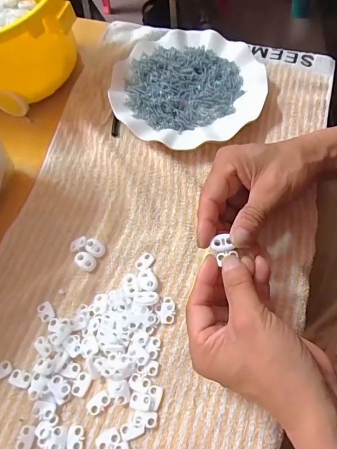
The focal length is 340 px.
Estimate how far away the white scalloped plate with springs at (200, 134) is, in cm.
42.1
